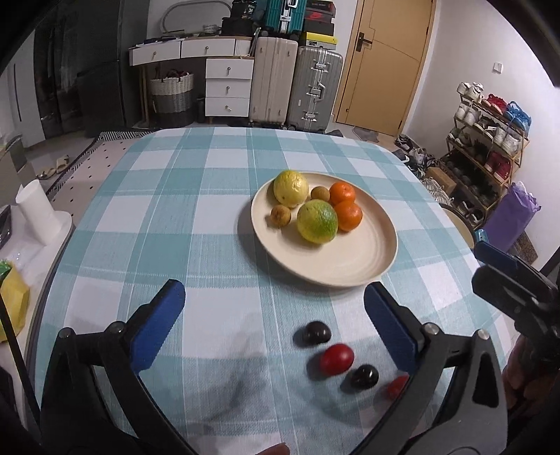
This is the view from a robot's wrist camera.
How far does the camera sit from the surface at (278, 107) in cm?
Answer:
162
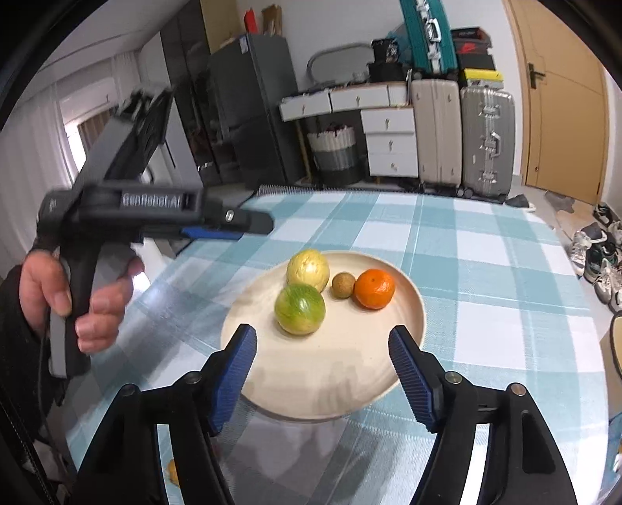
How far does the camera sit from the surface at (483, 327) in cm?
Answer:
19
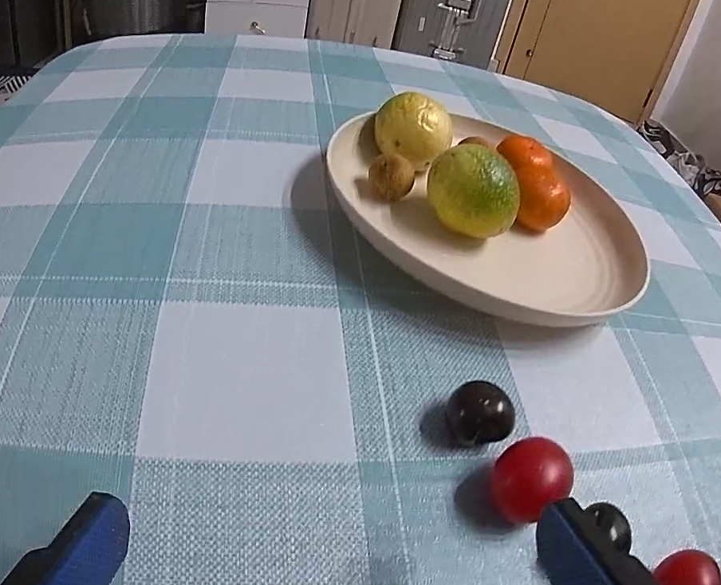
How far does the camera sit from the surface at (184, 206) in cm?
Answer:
27
